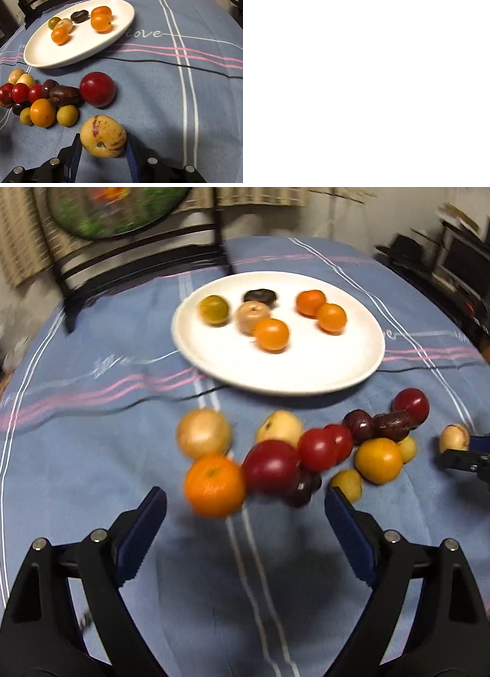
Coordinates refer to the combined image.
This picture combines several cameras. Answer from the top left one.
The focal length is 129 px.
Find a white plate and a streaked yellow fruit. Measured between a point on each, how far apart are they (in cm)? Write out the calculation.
White plate: at (85, 51), depth ≈ 16.3 cm
Streaked yellow fruit: at (103, 141), depth ≈ 9.8 cm
Difference across the image ≈ 10.4 cm
Depth difference = 16.3 − 9.8 = 6.5 cm
Total distance = √(difference across the image² + depth difference²) = √(10.4² + 6.5²) = 12.3 cm
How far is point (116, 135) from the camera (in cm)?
10.0
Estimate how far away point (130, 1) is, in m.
0.261
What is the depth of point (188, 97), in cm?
12.5
